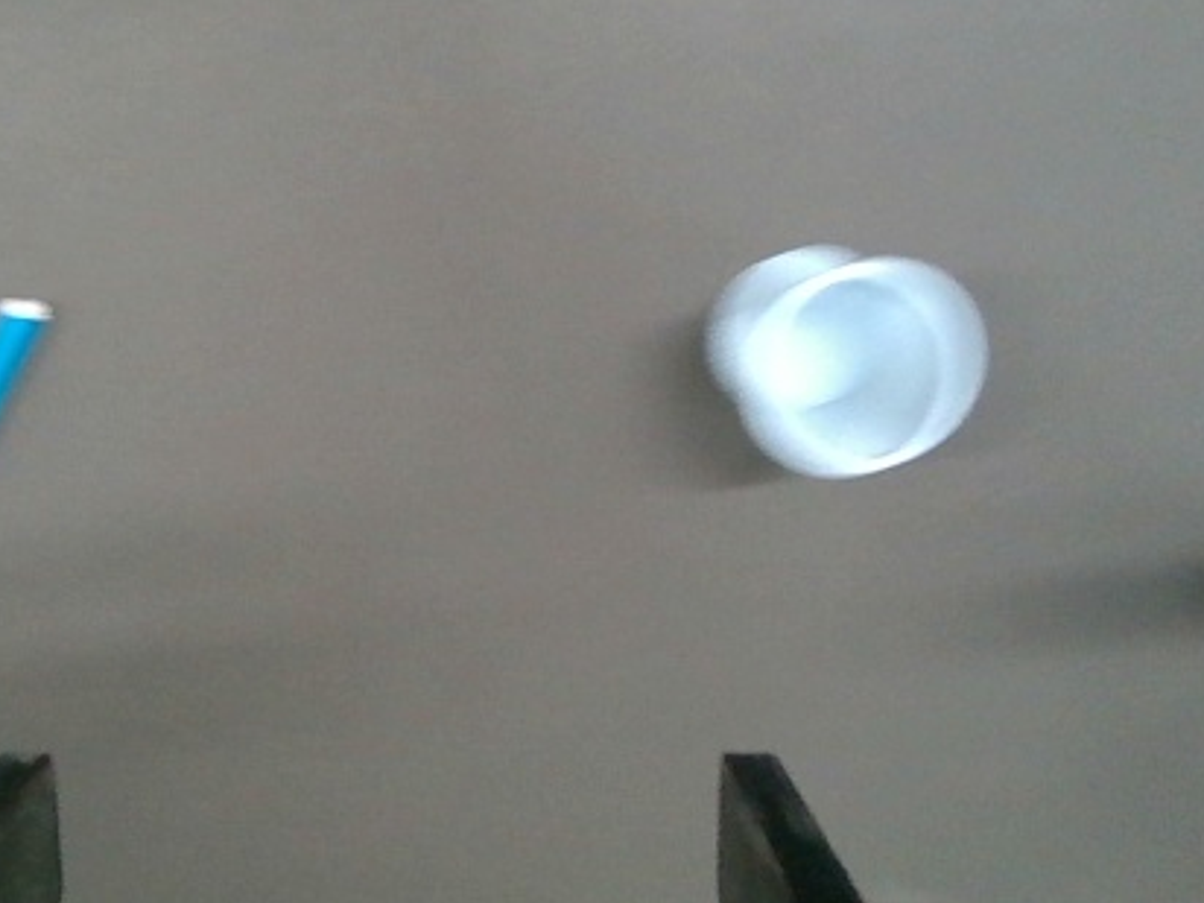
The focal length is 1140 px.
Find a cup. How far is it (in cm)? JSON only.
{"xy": [846, 355], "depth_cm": 55.2}
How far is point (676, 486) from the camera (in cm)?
58.1
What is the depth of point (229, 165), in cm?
55.1
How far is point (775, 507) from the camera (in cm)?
58.3
